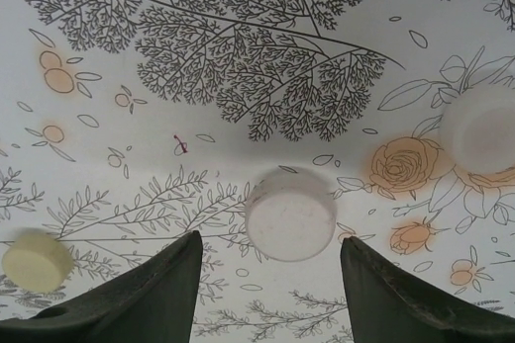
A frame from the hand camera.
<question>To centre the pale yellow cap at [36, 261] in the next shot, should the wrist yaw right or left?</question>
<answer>left</answer>
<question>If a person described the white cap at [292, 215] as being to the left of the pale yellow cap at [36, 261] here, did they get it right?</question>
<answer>no</answer>
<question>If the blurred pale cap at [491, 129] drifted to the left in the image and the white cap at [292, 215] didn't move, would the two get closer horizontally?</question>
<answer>yes</answer>
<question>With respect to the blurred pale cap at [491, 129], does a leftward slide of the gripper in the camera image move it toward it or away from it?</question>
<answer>away from it</answer>
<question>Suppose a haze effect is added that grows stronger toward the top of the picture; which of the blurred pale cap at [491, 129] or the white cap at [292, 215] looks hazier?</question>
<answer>the blurred pale cap</answer>
